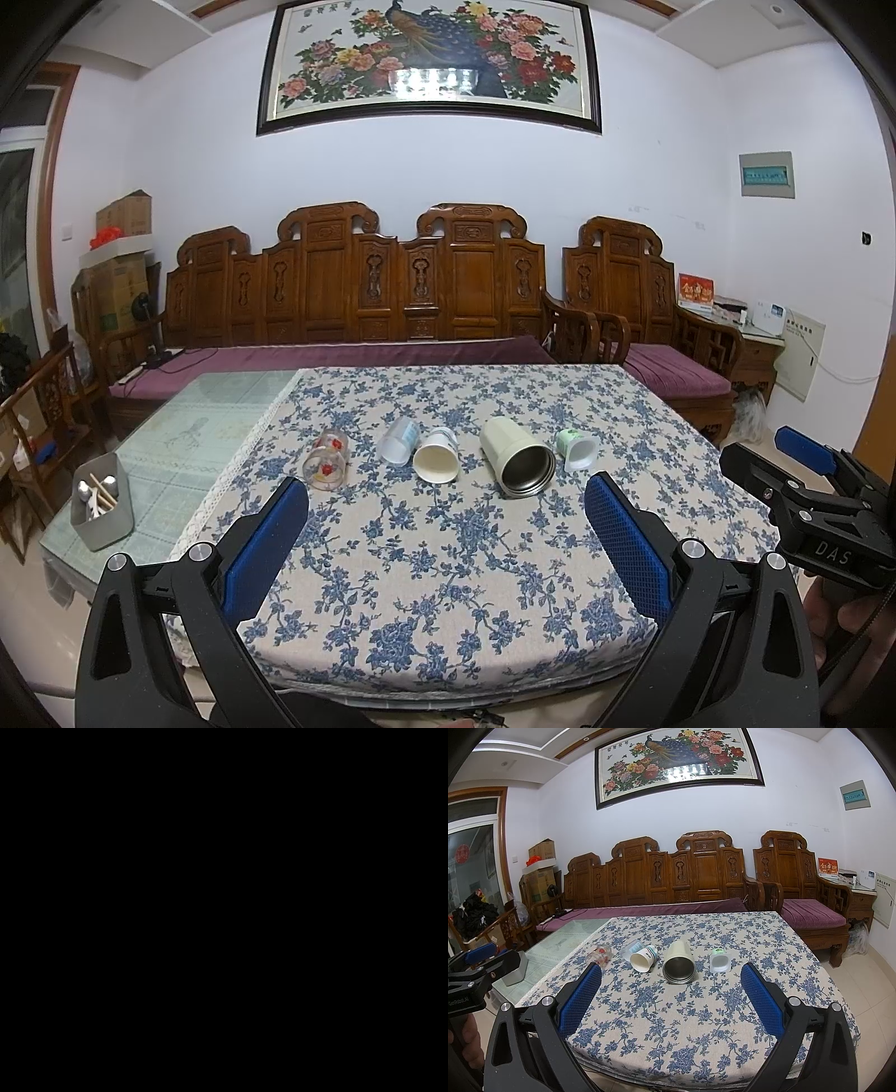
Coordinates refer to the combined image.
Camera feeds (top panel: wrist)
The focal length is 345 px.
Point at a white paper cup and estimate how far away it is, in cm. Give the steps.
Position in the image: (437, 455)
Edges: (413, 455), (459, 455)
Apparent size = 459 − 413 = 46 px
Physical size ≈ 7.0 cm
Depth = focal length × physical size / apparent size = 345 × 7.0 / 46 = 52.5 cm
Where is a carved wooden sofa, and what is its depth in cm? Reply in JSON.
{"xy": [359, 291], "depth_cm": 156.5}
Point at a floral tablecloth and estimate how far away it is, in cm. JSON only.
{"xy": [449, 560], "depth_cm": 38.4}
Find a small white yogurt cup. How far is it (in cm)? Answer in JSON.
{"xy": [578, 449], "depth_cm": 54.5}
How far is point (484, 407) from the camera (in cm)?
76.3
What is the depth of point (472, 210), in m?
1.499
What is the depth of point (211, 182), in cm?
134.6
